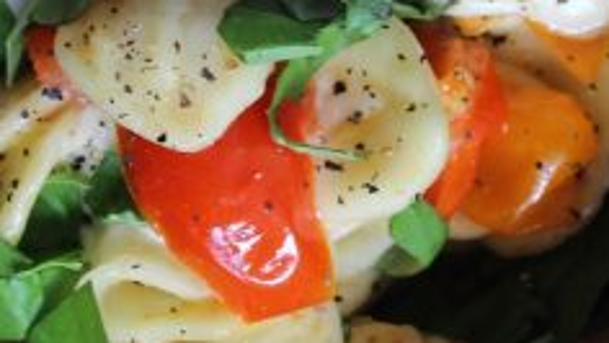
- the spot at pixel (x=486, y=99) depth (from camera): 40 cm
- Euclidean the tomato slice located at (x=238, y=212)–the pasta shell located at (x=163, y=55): 2 cm
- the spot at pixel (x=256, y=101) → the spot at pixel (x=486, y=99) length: 3 cm
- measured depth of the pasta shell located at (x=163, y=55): 37 cm
